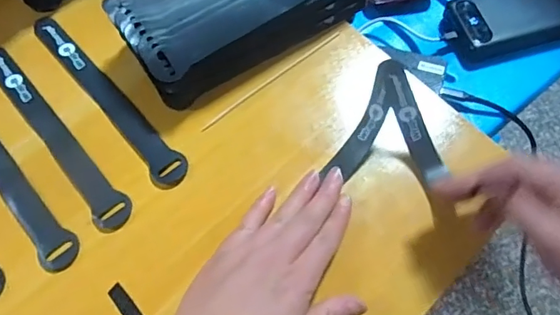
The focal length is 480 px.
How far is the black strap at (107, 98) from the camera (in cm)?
39.3
